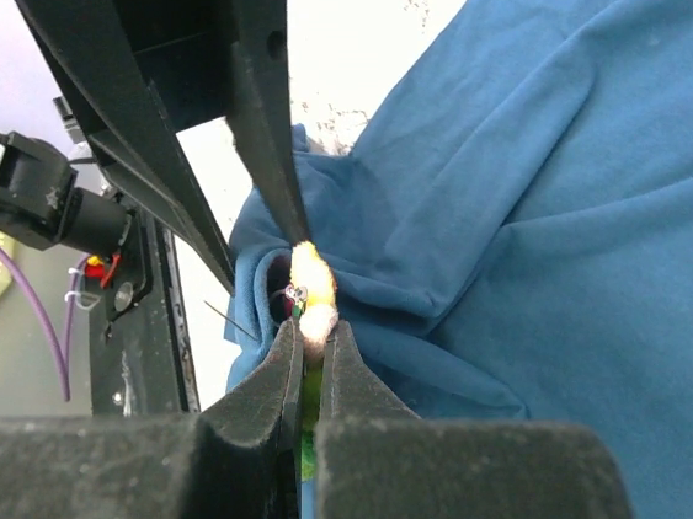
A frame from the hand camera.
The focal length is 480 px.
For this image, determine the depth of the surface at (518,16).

Roughly 29.5 centimeters.

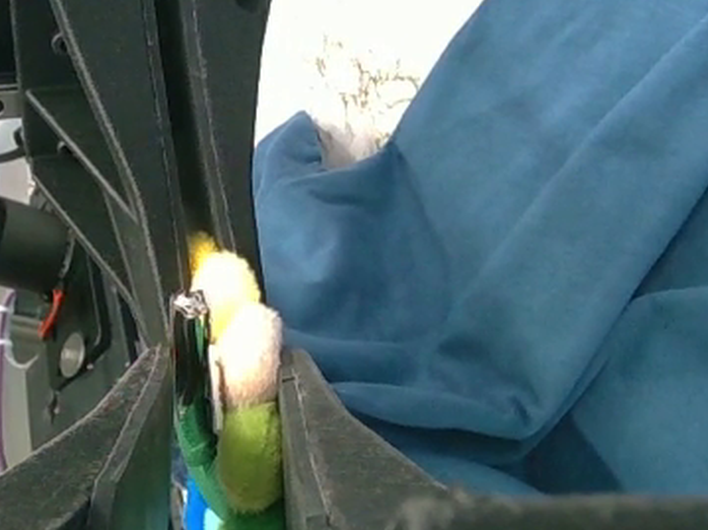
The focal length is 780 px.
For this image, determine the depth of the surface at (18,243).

Roughly 51.2 centimeters.

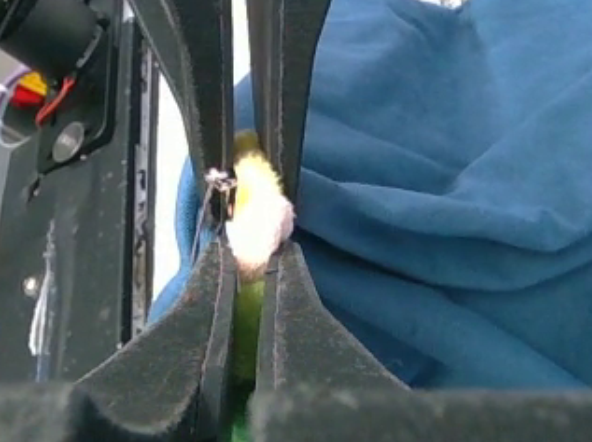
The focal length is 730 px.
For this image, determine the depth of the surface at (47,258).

Roughly 46.3 centimeters.

